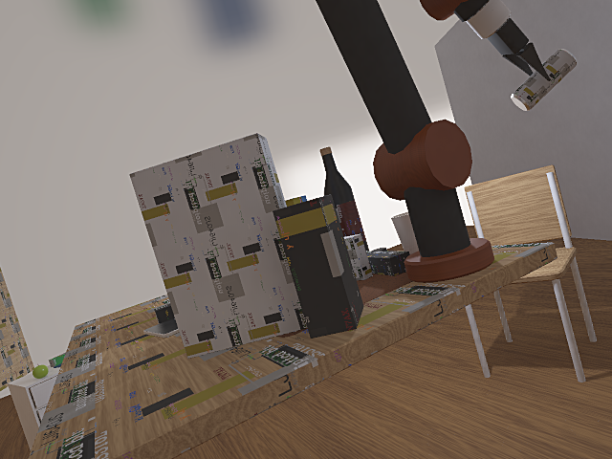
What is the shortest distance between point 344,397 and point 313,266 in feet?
5.975

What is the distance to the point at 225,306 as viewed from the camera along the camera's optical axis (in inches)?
25.03

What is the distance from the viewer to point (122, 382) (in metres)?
0.629

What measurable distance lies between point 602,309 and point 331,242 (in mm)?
2388

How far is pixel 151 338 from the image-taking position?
35.11 inches

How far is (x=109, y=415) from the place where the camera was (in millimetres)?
511

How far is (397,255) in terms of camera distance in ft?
2.604

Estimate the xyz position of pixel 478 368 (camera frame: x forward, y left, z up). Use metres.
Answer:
(2.061, -0.835, -0.673)

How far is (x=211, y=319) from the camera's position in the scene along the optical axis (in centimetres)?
64.0

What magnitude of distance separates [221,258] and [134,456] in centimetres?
28.4

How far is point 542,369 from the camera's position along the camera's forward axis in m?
1.883

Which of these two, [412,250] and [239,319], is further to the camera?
[412,250]

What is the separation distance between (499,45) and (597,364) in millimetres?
1538

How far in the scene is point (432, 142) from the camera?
64.2 centimetres

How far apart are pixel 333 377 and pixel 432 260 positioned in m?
1.973

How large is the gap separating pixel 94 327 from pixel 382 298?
3.306 feet

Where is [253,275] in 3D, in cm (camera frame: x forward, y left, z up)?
(62.6, 7.6, -6.8)

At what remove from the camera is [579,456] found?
1325 mm

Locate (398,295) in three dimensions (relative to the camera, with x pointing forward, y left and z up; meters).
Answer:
(0.660, -0.143, -0.101)

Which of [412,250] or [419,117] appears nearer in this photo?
[419,117]

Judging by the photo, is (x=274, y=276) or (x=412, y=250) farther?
(x=412, y=250)
